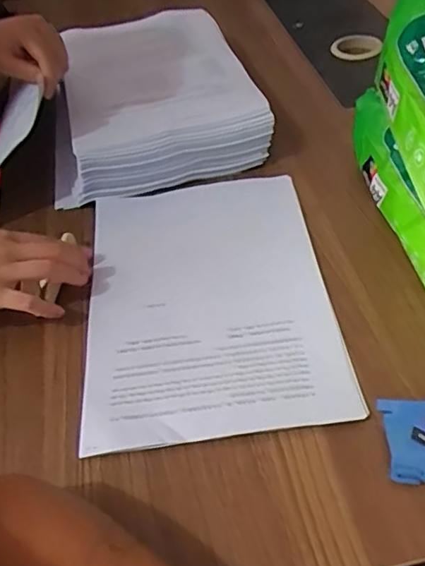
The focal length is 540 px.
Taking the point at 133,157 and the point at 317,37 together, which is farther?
the point at 317,37

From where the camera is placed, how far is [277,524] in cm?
34.7

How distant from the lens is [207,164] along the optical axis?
0.600m

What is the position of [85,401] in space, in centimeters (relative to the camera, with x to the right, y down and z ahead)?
(-10.0, 9.4, 42.3)

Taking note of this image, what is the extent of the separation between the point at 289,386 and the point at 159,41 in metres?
0.557

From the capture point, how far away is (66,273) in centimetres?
47.9

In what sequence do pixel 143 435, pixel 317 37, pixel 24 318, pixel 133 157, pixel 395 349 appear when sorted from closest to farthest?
pixel 143 435, pixel 395 349, pixel 24 318, pixel 133 157, pixel 317 37

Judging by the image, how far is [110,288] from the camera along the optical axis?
50.2 centimetres

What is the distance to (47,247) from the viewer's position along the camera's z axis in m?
0.468

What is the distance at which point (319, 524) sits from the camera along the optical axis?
34.4 centimetres

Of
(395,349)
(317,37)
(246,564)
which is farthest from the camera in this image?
(317,37)

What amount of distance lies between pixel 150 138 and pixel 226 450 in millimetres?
345

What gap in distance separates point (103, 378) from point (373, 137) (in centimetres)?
35.6

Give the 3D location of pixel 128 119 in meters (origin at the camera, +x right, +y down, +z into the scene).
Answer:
(-0.093, -0.179, 0.603)

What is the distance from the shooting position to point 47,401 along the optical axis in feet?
1.425

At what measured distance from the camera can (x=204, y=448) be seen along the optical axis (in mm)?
387

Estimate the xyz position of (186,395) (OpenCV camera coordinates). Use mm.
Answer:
(-20, 88, 417)

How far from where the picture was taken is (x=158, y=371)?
436 millimetres

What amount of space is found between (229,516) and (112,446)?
0.099 m

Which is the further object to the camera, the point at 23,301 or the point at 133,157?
the point at 133,157

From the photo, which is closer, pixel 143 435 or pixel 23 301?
pixel 143 435

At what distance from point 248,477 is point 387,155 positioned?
33.7 cm

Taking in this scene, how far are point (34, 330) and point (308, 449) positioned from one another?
0.868 ft
